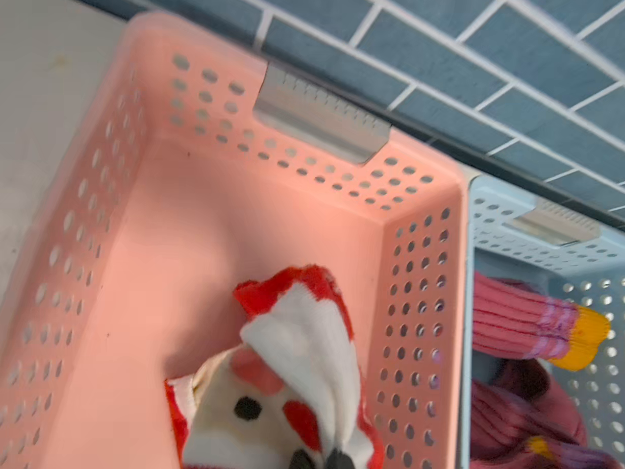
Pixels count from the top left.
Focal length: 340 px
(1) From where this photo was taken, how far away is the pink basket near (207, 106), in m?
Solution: 0.210 m
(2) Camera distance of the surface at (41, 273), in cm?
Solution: 13.5 cm
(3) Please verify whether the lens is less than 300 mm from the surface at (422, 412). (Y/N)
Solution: Y
